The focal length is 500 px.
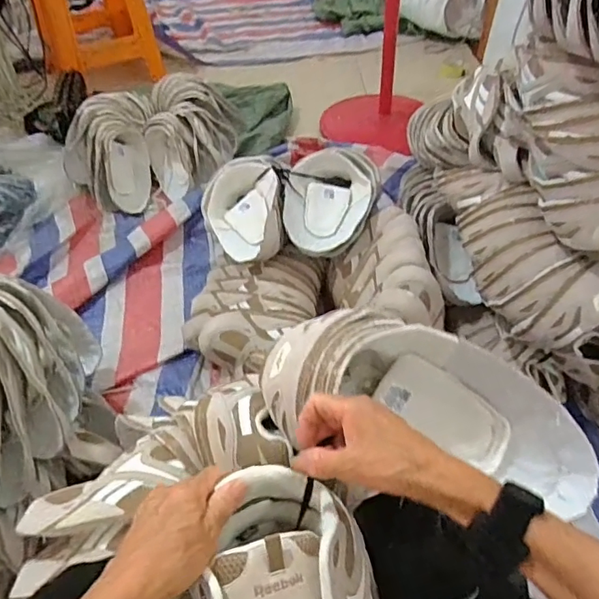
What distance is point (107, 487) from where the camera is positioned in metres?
0.53

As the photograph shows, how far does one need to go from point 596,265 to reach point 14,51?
189.8cm

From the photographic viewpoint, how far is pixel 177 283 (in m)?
1.10

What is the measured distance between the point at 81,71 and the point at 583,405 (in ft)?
5.55

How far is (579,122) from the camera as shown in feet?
2.15

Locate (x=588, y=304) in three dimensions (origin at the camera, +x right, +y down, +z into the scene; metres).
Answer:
(0.387, 0.007, 0.671)

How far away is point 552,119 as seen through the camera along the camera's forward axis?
67.4 cm

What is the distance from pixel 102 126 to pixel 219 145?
0.29 m

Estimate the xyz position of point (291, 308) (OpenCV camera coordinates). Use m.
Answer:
(-0.014, 0.016, 0.867)

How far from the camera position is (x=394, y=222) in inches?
36.09

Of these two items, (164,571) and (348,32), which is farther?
(348,32)

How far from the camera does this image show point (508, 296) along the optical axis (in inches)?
28.91

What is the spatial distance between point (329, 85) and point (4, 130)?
1.02m

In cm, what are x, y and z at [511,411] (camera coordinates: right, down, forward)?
(20.1, 10.6, 47.3)

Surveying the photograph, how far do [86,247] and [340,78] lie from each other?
1.07 metres

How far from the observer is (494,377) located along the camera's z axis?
0.47 metres

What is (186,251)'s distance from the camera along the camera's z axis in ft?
3.82

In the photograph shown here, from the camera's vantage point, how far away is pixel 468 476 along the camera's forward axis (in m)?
0.33

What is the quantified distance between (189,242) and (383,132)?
0.67 m

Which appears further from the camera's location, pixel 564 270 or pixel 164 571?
pixel 564 270

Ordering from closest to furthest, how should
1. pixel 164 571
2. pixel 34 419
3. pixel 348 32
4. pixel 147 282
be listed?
pixel 164 571
pixel 34 419
pixel 147 282
pixel 348 32

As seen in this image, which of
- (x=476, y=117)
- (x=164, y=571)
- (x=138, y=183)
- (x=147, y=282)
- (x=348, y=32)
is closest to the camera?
(x=164, y=571)

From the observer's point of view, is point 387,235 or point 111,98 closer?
point 387,235
